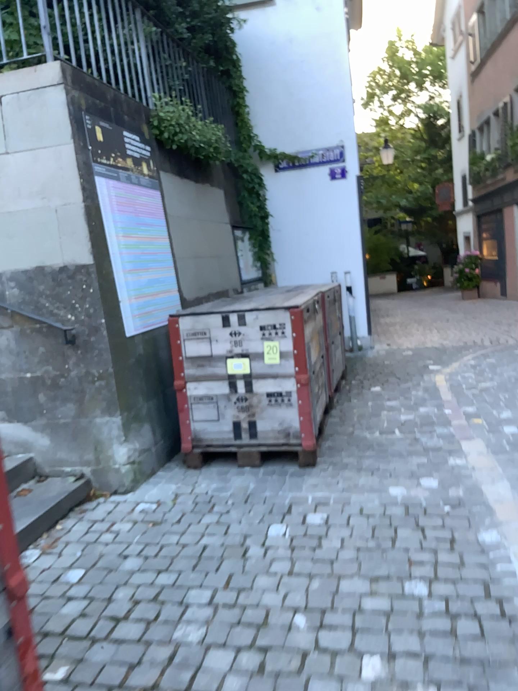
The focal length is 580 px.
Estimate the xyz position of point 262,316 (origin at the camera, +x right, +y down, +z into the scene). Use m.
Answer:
(0.02, -0.13, 3.35)

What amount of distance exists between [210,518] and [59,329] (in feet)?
4.43

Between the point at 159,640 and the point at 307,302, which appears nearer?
the point at 159,640

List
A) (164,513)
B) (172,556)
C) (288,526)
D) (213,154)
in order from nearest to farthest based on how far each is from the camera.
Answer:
(172,556) < (288,526) < (164,513) < (213,154)

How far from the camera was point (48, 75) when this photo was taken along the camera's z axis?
3.13m

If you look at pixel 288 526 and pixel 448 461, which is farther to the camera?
pixel 448 461

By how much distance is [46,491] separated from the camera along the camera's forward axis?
309 centimetres

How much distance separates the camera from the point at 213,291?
4.89 m

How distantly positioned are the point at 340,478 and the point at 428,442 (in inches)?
30.0

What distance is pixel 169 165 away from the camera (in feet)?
15.1

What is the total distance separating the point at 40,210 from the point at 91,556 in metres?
1.85

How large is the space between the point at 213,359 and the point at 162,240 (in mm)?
1071

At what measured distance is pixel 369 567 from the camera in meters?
2.27

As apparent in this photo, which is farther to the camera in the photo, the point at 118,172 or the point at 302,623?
the point at 118,172

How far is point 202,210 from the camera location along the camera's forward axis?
16.1ft

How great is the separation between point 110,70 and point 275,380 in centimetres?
242

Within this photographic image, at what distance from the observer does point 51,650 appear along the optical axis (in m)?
1.96

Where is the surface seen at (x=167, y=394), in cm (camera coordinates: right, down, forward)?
(-57, 35, 363)

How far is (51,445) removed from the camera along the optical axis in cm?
331

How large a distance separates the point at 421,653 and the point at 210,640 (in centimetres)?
68

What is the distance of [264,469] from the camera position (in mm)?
3420

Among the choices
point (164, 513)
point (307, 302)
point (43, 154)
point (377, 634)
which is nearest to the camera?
point (377, 634)

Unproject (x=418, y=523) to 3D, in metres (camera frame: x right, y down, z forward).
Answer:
(0.72, 0.83, 2.58)
